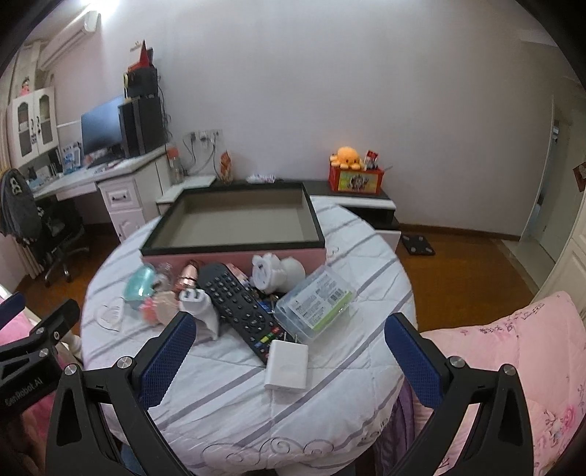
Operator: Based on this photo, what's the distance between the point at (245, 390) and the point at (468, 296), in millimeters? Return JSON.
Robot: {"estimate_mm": 1632}
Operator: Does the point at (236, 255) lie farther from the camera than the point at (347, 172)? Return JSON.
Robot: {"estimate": false}
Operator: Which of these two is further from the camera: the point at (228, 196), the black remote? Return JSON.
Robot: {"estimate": "point at (228, 196)"}
